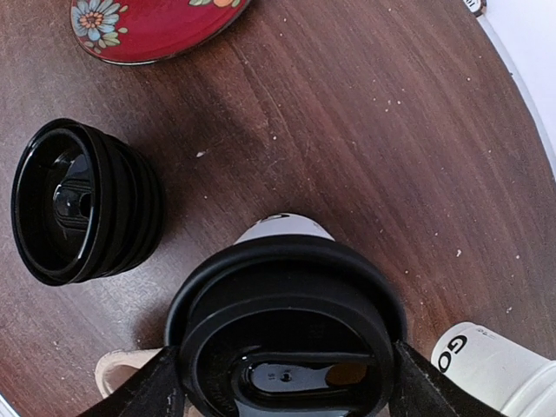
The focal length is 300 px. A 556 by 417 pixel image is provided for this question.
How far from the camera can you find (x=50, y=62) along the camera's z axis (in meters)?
0.179

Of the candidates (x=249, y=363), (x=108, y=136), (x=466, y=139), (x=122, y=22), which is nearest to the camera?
(x=249, y=363)

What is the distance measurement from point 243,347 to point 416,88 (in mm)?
220

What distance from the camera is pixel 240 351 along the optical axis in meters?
0.082

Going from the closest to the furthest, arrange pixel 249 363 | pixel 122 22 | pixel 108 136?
pixel 249 363 < pixel 108 136 < pixel 122 22

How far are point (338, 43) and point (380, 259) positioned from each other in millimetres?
169

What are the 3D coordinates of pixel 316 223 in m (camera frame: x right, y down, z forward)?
(0.023, 0.012, 0.201)

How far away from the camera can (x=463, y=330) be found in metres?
0.214

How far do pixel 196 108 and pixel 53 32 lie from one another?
0.556ft

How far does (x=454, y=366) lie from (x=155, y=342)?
0.250m

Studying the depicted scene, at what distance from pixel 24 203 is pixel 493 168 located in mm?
360

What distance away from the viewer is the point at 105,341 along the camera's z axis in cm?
20.6

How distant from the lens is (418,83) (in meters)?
0.206

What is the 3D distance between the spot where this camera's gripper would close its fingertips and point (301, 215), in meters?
0.126

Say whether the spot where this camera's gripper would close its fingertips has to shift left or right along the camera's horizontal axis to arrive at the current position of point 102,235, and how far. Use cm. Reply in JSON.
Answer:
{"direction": "left", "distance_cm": 8.5}

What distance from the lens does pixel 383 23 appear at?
0.199 metres

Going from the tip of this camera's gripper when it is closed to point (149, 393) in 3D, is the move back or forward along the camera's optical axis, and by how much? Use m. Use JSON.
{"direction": "back", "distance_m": 0.026}

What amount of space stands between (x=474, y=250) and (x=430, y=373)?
0.666ft

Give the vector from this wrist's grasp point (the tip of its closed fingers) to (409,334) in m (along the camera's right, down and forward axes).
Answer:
(0.110, 0.057, 0.134)

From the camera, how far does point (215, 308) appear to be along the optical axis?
0.260ft

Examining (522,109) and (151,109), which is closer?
(151,109)

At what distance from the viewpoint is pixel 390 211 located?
0.699ft

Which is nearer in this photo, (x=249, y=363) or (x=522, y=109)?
(x=249, y=363)

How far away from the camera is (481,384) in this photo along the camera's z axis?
155mm

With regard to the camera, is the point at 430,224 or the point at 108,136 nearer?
the point at 108,136

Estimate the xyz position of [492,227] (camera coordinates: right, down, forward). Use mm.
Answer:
(193, 19, 223)

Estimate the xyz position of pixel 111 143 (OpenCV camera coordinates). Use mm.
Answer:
(-89, -33, 134)
